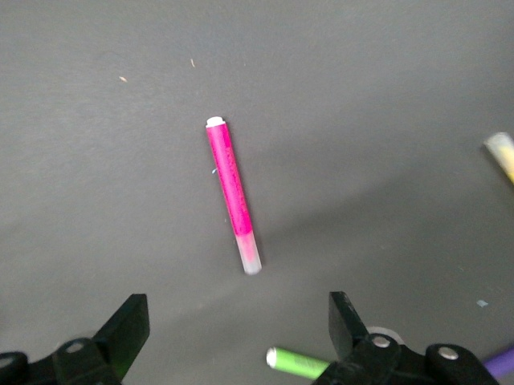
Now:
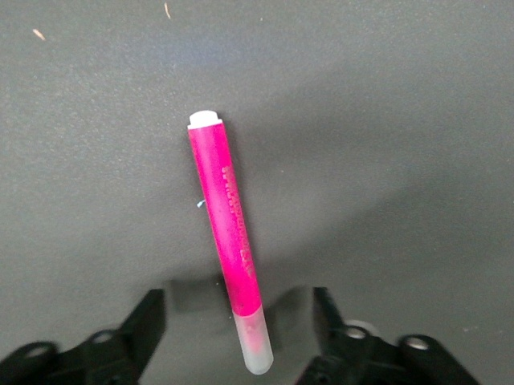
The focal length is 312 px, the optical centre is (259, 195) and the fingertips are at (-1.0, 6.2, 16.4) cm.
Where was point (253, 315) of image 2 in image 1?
[247, 235]
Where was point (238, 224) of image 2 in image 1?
[236, 181]
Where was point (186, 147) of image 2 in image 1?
[205, 138]
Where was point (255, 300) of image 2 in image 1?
[248, 225]
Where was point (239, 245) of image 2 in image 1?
[237, 193]
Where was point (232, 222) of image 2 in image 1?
[232, 179]
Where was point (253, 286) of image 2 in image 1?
[247, 218]
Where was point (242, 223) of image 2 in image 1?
[239, 180]
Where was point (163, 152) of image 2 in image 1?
[192, 141]
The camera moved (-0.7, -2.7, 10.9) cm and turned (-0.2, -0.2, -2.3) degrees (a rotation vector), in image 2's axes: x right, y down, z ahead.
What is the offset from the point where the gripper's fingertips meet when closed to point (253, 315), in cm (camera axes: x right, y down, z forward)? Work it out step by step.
Same point in image 1: (247, 235)
Lens distortion: small
Without the rotation = (247, 235) rotated by (0.2, 0.2, 2.3) degrees = (247, 233)
Parallax in y = 233 - 315 = -82 px
Pixels from centre = 233 - 195 = 38 px
Depth = (focal length × move down - pixels from centre × move ahead) / parallax = (312 × (-2.7) - 38 × 10.9) / (-82) = (-842.4 - 414.2) / (-82) = -1256.6 / (-82) = 15.3 cm
Right of the camera = (x - centre x) × depth / focal length = (253 - 259) × 15.3 / 312 = -0.3 cm
Down from the camera = (y - centre y) × depth / focal length = (315 - 195) × 15.3 / 312 = 5.9 cm
Offset = (right, down, depth) - fingertips = (-0.3, 5.9, 15.3) - (-1.0, 6.2, 16.4) = (0.7, -0.3, -1.1) cm
If I closed now, would that point be between the fingertips? yes
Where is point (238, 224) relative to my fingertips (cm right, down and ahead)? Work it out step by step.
Same point in image 1: (236, 181)
Lens distortion: small
Without the rotation = (236, 181) rotated by (0.2, 0.2, 2.3) degrees = (238, 179)
Parallax in y = 179 - 224 = -45 px
Pixels from centre = 179 - 195 = -16 px
Depth = (focal length × move down - pixels from centre × move ahead) / parallax = (312 × (-2.7) - (-16) × 10.9) / (-45) = (-842.4 - (-174.4)) / (-45) = -668 / (-45) = 14.8 cm
Right of the camera = (x - centre x) × depth / focal length = (238 - 259) × 14.8 / 312 = -1.0 cm
Down from the camera = (y - centre y) × depth / focal length = (224 - 195) × 14.8 / 312 = 1.4 cm
Offset = (right, down, depth) - fingertips = (-1.0, 1.4, 14.8) - (-1.0, 6.2, 16.4) = (0.0, -4.8, -1.6) cm
If I closed now, would that point be between the fingertips? no
